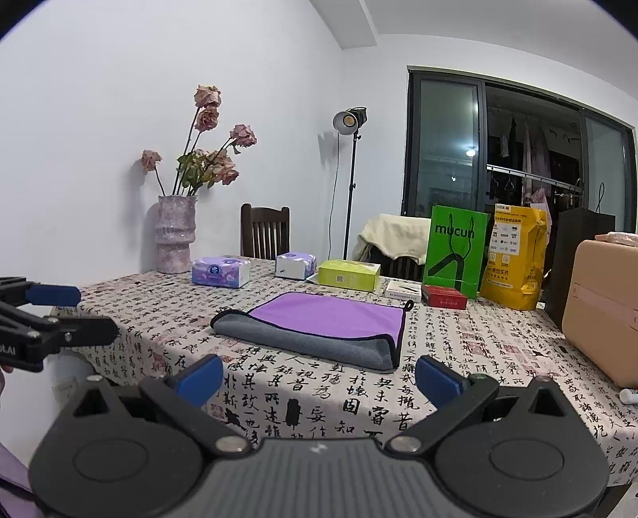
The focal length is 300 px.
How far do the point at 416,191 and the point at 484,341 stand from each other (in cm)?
200.9

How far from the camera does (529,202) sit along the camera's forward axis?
266.0cm

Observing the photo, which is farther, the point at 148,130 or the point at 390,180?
the point at 390,180

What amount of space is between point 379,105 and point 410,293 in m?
2.03

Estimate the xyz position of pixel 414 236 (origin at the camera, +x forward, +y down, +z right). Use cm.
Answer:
(168.1, -29.9, 55.1)

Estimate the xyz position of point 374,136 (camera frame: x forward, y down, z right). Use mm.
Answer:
(2152, -1220, 431)

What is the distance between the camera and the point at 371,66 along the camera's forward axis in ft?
6.64

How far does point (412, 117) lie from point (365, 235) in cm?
127.4

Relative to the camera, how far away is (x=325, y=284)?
0.85 meters

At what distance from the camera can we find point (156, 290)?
66.1cm

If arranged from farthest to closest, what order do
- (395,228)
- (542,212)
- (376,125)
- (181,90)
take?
(376,125) > (395,228) > (181,90) > (542,212)

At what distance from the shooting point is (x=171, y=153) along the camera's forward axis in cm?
84.3

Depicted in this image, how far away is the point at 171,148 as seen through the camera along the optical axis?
0.84 metres

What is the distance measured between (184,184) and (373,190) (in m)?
1.72

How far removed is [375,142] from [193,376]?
242.9 cm

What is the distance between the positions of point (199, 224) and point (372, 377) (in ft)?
3.12

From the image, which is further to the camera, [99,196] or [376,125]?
[376,125]

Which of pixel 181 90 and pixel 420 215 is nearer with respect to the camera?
pixel 181 90

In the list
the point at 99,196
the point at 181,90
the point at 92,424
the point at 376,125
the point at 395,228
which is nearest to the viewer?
the point at 92,424

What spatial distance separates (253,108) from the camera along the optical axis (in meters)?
1.22

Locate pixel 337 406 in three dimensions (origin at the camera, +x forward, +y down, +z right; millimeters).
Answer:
(315, 135, 18)

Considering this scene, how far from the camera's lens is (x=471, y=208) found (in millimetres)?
2139

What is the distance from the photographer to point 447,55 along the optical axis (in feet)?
5.87
